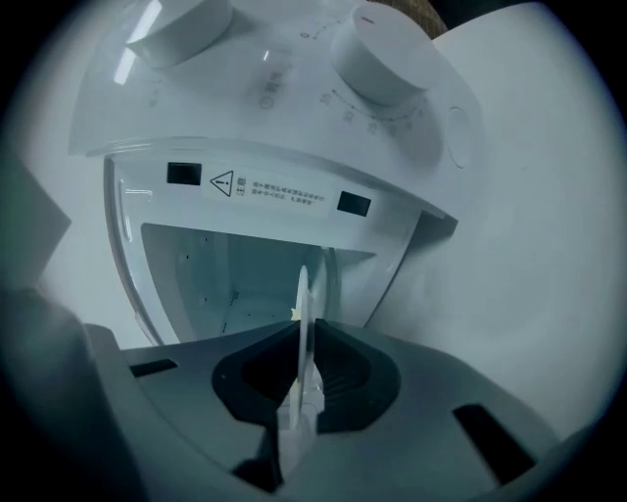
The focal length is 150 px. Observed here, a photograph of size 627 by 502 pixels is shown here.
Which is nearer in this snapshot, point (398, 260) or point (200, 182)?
point (200, 182)

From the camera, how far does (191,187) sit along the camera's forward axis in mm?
63

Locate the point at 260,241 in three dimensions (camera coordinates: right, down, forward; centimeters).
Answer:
(-12.7, -1.9, 33.8)

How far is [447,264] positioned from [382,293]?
0.214 ft

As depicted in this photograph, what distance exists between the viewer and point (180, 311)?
0.586 feet

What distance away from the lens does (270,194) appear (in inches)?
3.00

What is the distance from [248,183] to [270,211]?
19mm

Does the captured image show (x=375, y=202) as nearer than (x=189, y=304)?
Yes

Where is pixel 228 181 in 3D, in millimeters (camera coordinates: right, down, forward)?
(-44, -35, 67)

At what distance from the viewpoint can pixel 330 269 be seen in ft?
0.588

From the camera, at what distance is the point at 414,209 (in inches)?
3.92

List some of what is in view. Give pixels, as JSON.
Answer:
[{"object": "plate", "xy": [302, 293]}]

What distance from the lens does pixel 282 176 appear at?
0.072 metres

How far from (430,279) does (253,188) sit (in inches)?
5.78

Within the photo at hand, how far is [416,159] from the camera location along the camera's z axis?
0.204 feet

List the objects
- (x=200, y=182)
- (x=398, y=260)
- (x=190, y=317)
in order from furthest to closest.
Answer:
(x=190, y=317) → (x=398, y=260) → (x=200, y=182)

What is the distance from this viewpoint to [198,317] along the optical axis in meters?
0.220

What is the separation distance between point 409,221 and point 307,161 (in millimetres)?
89
